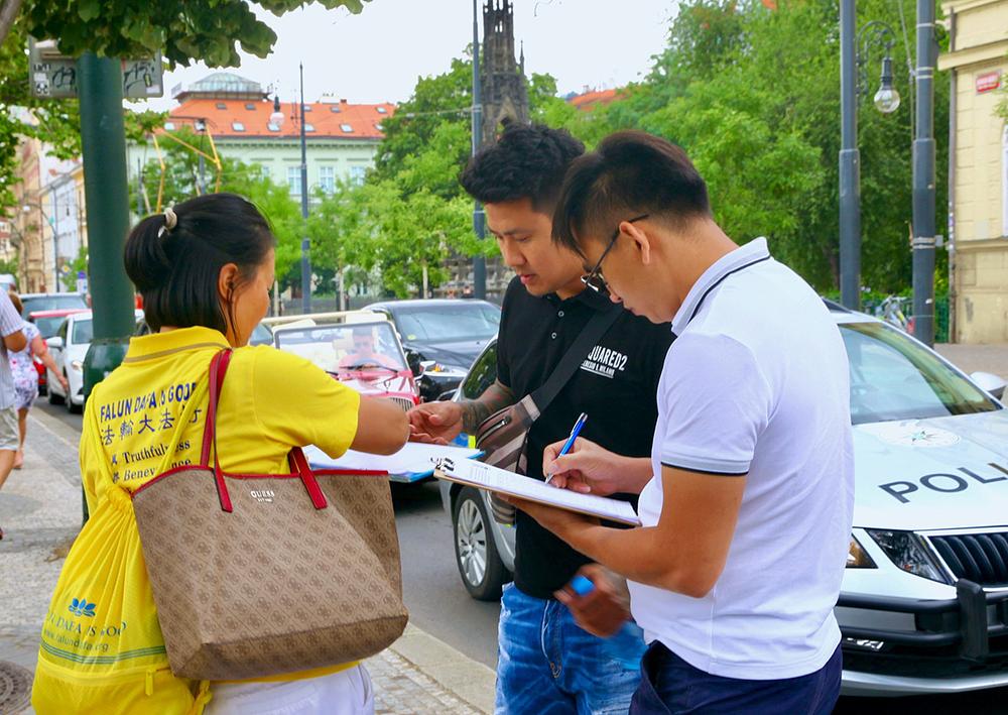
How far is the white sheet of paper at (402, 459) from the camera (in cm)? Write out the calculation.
Opposite edges: (307, 461), (480, 455)
Physical size ≈ 38.4 cm
Size in the image = √((480 - 307)² + (461 - 455)²) = 173 px
Focal length ≈ 1180 px
Distance = focal length × physical size / size in the image = 1180 × 38.4 / 173 = 261.9 cm
